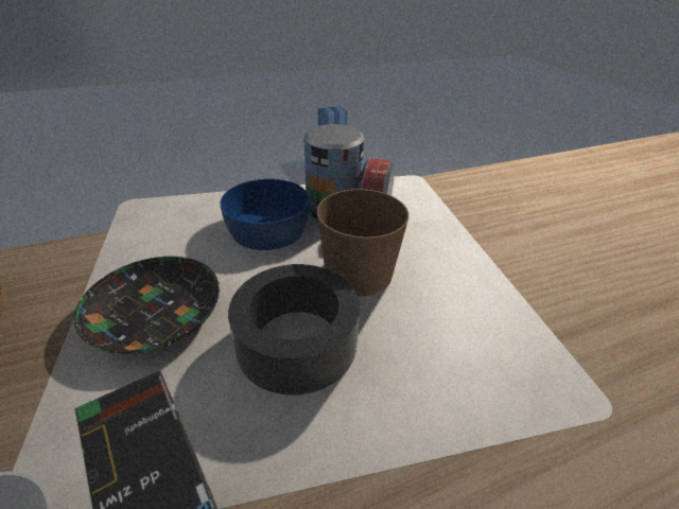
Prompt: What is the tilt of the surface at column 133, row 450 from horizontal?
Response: 0°

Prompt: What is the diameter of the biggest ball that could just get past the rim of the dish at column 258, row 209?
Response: 0.105 m

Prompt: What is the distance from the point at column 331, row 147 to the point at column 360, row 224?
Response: 0.095 m

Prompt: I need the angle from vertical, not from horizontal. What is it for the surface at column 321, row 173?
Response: 0°

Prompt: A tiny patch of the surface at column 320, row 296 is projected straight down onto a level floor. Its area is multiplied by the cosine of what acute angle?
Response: 90°

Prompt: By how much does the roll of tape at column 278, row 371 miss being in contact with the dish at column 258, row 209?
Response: 0.083 m

